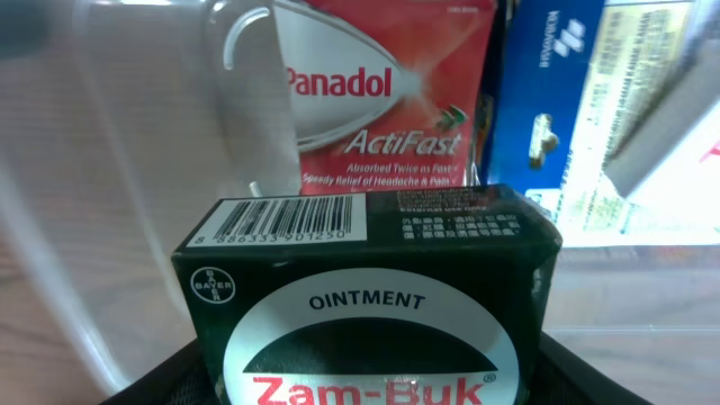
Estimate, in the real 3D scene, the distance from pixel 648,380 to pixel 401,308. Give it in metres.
Looks like 0.267 m.

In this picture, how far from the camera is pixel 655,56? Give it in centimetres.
That's 11.7 cm.

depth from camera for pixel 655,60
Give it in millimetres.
That's 117 mm.

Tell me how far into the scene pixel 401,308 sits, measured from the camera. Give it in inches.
Close to 2.4 in.

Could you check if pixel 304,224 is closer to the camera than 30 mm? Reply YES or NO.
NO

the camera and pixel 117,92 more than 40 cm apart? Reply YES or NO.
NO

